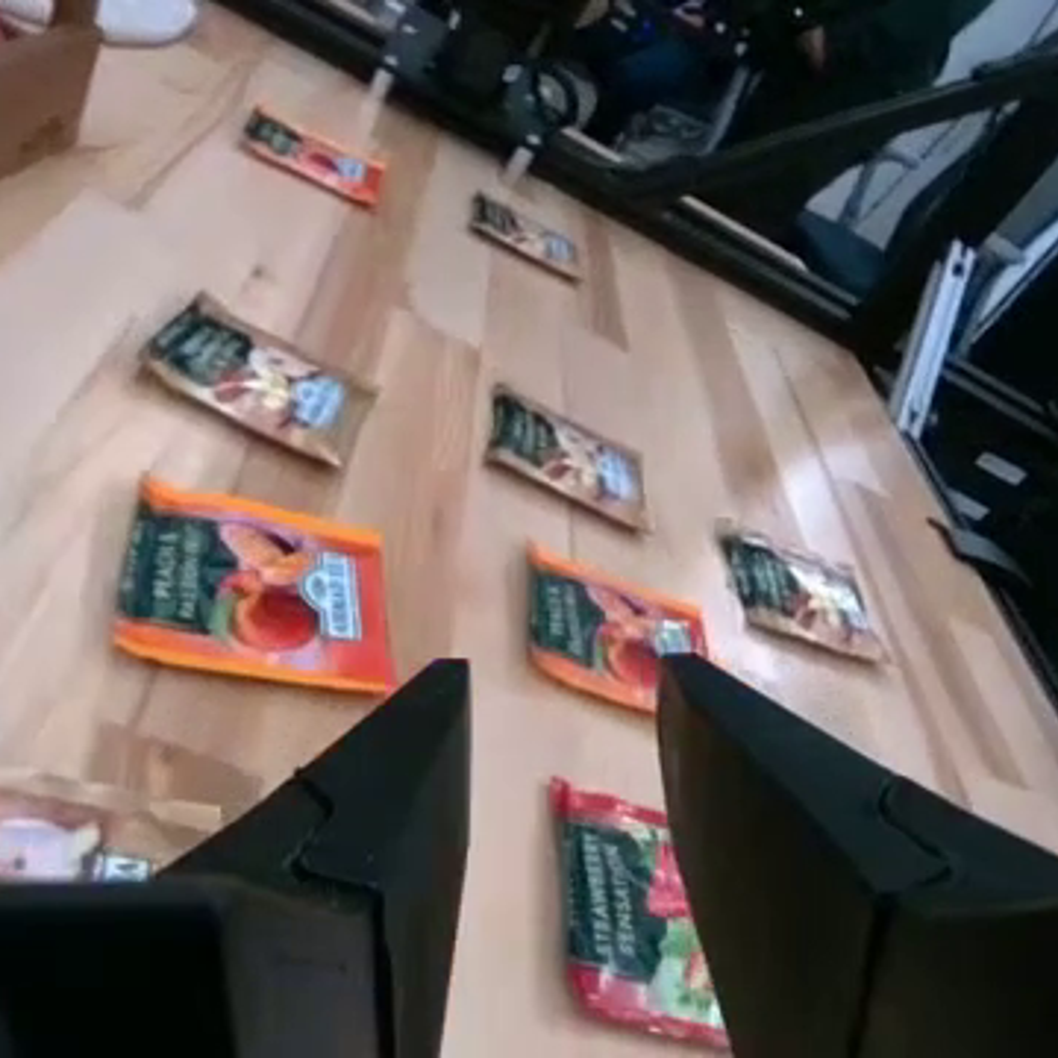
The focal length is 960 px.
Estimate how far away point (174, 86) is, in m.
0.49
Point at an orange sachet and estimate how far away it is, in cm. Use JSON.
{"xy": [254, 598], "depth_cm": 25.7}
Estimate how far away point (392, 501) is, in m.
0.33
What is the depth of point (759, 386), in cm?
60.3
